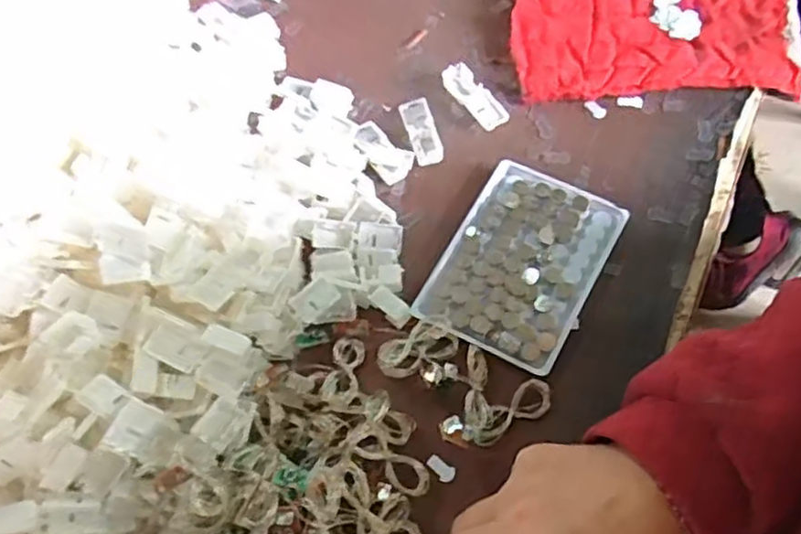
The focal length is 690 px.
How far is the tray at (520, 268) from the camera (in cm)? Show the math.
Endpoints: (560, 180), (478, 348)
True span ≈ 11.9 cm
Span in the image = √((560 − 478)² + (348 − 180)²) = 187 px
Depth = focal length × true span ÷ span in the image = 690 × 11.9 ÷ 187 = 43.9 cm
